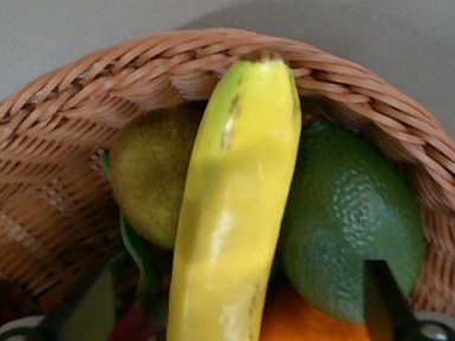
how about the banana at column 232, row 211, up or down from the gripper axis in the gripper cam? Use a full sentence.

The gripper, to aim squarely at the banana at column 232, row 211, must move in the image up.

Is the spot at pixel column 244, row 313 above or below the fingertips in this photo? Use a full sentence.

The spot at pixel column 244, row 313 appears below the fingertips in the photo.

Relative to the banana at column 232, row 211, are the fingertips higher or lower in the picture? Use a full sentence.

In the picture, the fingertips appear lower than the banana at column 232, row 211.

